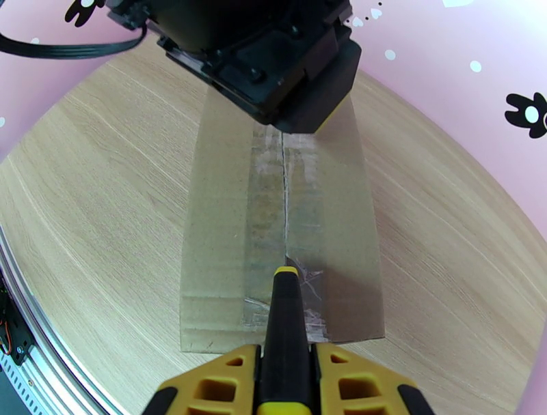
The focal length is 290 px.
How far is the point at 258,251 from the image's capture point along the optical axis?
6.90 inches

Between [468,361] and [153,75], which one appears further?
[153,75]

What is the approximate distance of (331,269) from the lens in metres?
0.18

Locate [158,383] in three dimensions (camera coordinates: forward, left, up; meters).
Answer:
(0.266, 0.145, -0.199)

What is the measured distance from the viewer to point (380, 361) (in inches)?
12.47

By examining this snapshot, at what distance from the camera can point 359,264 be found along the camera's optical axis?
7.11 inches

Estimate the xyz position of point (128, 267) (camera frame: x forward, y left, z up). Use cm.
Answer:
(31.4, 19.1, -6.8)

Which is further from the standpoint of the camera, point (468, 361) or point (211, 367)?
point (468, 361)

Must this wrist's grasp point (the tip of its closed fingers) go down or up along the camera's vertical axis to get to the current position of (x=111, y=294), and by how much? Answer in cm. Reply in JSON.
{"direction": "down", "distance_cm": 5.2}

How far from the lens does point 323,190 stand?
19.8cm

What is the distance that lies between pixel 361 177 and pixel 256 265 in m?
0.10

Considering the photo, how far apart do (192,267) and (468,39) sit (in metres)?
0.53

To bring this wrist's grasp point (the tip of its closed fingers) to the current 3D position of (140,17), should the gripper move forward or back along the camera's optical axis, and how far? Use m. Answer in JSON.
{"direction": "back", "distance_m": 0.023}

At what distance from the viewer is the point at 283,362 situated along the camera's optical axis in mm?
71

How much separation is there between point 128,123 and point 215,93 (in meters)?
0.26

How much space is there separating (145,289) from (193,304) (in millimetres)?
191

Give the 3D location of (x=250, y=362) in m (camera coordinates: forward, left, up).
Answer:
(0.076, 0.009, -0.044)

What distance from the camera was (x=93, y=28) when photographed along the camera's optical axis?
39.3 cm

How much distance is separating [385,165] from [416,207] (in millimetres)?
84

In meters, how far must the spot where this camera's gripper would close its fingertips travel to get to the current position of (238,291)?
0.08

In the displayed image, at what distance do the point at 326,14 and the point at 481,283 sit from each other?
0.48 meters

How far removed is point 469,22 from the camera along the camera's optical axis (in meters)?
0.31

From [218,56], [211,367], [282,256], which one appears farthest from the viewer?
[282,256]

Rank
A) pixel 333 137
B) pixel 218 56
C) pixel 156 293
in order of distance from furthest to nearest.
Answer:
pixel 156 293 → pixel 333 137 → pixel 218 56

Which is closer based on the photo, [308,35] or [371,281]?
[308,35]

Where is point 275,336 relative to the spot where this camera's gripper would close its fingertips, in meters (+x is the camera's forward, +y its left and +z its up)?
(-0.007, 0.004, 0.011)

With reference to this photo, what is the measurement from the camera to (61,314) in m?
0.27
